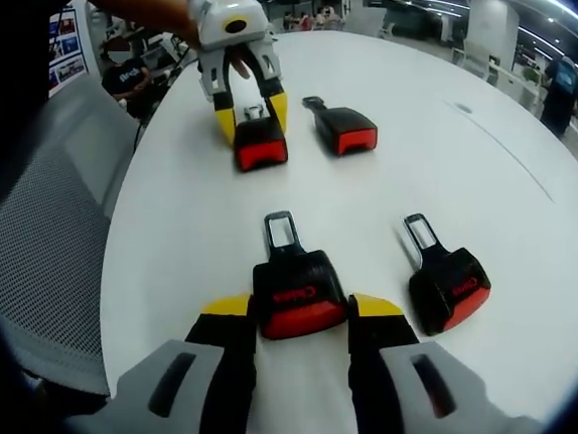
1. the depth at the surface at column 284, row 140 (centimeters)? Use a full sentence.
Relative to the camera, the surface at column 284, row 140 sits at a depth of 20.0 cm.
2. For the surface at column 240, row 168 and the surface at column 416, row 214, which is farther from the camera? Use a full sentence.
Between the surface at column 240, row 168 and the surface at column 416, row 214, the greater distance from the camera belongs to the surface at column 240, row 168.
3. Which object has the greater depth, the surface at column 273, row 119 or the surface at column 289, row 296? Use a full sentence.
Of the surface at column 273, row 119 and the surface at column 289, row 296, the one farther from the camera is the surface at column 273, row 119.
4. How far would I have to move to get from the surface at column 284, row 140 to the surface at column 311, row 51 in a straight line (centimeters)? Use a full sentence.
The direct distance between the surface at column 284, row 140 and the surface at column 311, row 51 works out to 67.2 cm.
5. How far away does the surface at column 206, row 84 sit from the point where this was shot (centimeters)? Use a full sentence.
From where the picture was taken, the surface at column 206, row 84 is about 19.9 cm away.
6. For this image, determine the depth of the surface at column 311, row 51. In centimeters, please. Use a full sentence.
The estimated depth of the surface at column 311, row 51 from the camera is 60.6 cm.
